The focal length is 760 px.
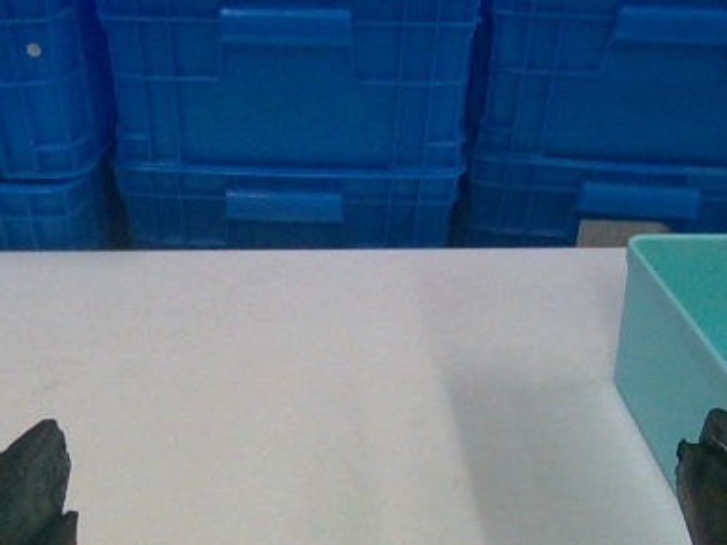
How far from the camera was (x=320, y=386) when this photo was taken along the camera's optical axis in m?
0.48

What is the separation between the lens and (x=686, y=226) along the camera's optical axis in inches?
28.09

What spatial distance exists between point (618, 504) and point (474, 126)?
38.3cm

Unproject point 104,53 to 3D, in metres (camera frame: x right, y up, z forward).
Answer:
(-0.217, 0.184, 0.622)

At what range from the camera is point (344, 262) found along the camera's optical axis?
0.61m

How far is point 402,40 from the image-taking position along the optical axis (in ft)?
1.95

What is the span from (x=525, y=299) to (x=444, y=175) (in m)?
0.14

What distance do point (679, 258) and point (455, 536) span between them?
21.5 centimetres

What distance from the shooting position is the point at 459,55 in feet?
1.99

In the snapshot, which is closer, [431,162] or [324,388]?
[324,388]

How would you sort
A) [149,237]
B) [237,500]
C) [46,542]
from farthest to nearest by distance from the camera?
[149,237]
[237,500]
[46,542]

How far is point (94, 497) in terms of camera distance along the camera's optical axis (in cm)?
39.9

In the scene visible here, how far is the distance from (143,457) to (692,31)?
52.1 centimetres

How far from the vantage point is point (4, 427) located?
44.3 cm

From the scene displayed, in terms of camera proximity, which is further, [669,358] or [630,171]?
[630,171]

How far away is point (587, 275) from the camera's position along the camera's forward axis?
61.3 centimetres

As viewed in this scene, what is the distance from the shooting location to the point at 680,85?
654 millimetres

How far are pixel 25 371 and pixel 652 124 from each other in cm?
54.3

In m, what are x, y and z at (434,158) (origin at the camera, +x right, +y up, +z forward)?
(0.060, 0.097, 0.653)

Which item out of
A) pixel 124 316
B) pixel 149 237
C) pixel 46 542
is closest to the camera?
pixel 46 542

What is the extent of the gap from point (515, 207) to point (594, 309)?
170 mm

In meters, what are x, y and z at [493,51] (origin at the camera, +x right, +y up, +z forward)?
(0.108, 0.186, 0.644)

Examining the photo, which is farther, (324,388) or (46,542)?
(324,388)
